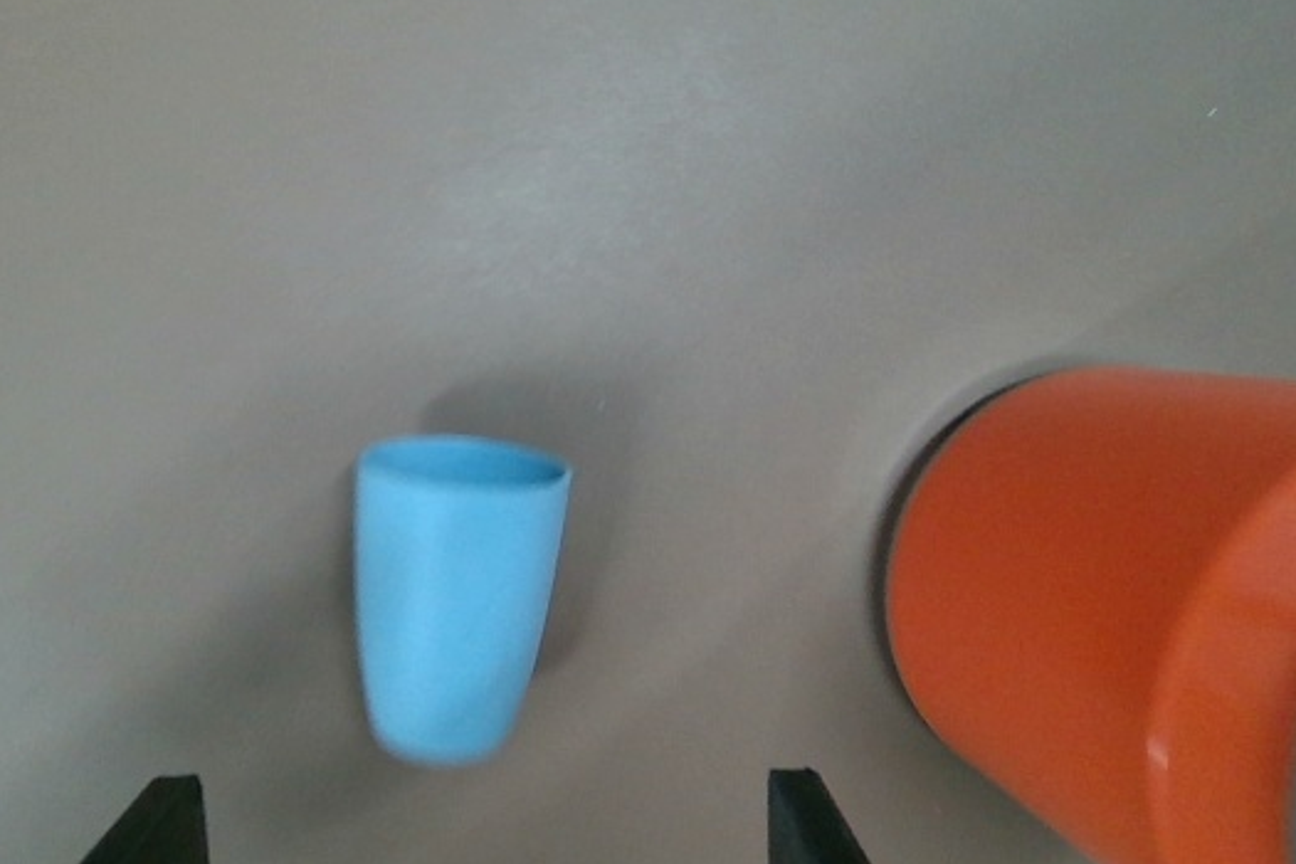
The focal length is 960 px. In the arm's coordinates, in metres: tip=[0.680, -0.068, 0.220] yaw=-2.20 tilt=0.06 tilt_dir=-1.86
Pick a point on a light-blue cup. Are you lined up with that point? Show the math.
Light-blue cup: pixel (460, 514)
Spot straight below the gripper: (487, 565)
Error right in the picture ≈ -0.009 m
Error up in the picture ≈ 0.019 m
Picture right, in the arm's axes = (cos(yaw), sin(yaw)) = (cos(-2.20), sin(-2.20)) = (-0.589, -0.808)
Picture up, in the arm's axes = (-sin(yaw), cos(yaw)) = (0.808, -0.589)
Move = error right × picture right + error up × picture up = -0.009 × (-0.589, -0.808) + 0.019 × (0.808, -0.589) = (0.021, -0.004) m
Target = tip + move = (0.680, -0.068) + (0.021, -0.004) = (0.701, -0.072) m
Distance to move = √(0.021² + (-0.004)²) = 0.021 m
Lined up (within 0.02 m)? 0.021 ≥ 0.02, so no
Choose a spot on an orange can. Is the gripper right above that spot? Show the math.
Orange can: pixel (1114, 559)
Spot straight below the gripper: (487, 565)
Error right in the picture ≈ 0.183 m
Error up in the picture ≈ 0.011 m
Picture right, in the arm's axes = (cos(yaw), sin(yaw)) = (cos(-2.20), sin(-2.20)) = (-0.589, -0.808)
Picture up, in the arm's axes = (-sin(yaw), cos(yaw)) = (0.808, -0.589)
Move = error right × picture right + error up × picture up = 0.183 × (-0.589, -0.808) + 0.011 × (0.808, -0.589) = (-0.099, -0.154) m
Target = tip + move = (0.680, -0.068) + (-0.099, -0.154) = (0.581, -0.222) m
Distance to move = √((-0.099)² + (-0.154)²) = 0.183 m
Lined up (within 0.02 m)? 0.183 ≥ 0.02, so no
